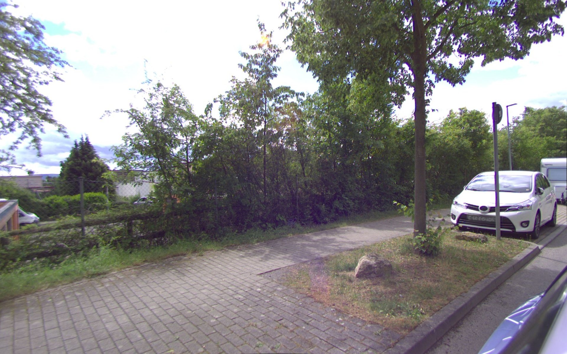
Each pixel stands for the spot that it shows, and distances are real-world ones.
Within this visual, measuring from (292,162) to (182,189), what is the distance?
4.28m

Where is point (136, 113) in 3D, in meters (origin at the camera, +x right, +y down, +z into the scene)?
(-3.11, -1.26, 6.38)

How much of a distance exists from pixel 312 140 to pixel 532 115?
109ft

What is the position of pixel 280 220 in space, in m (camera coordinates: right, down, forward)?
(0.04, 1.31, 8.45)

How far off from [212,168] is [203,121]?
118 centimetres

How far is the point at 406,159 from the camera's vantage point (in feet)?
42.0

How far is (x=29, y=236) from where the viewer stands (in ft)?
16.6

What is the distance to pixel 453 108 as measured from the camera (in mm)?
17447

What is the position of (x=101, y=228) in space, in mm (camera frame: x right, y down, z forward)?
(-3537, 1044, 5803)

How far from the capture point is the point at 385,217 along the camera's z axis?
9939 millimetres

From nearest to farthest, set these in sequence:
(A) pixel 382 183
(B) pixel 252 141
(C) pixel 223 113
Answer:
(B) pixel 252 141 → (C) pixel 223 113 → (A) pixel 382 183

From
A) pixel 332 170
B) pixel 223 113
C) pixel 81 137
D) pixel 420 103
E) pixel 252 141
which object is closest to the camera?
pixel 420 103

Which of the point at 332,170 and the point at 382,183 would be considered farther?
the point at 382,183

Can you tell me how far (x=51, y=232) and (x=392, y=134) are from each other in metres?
10.8

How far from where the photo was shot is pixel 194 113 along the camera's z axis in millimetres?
7313

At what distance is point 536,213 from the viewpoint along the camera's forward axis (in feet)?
21.9

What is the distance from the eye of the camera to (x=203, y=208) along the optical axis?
7.19 meters

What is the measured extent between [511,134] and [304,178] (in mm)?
18721

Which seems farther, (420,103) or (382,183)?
(382,183)

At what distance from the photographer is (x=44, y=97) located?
14.9 ft

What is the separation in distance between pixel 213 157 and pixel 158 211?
1.91 m

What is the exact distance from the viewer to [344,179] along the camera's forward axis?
10.7 m

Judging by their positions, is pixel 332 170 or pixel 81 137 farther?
pixel 81 137
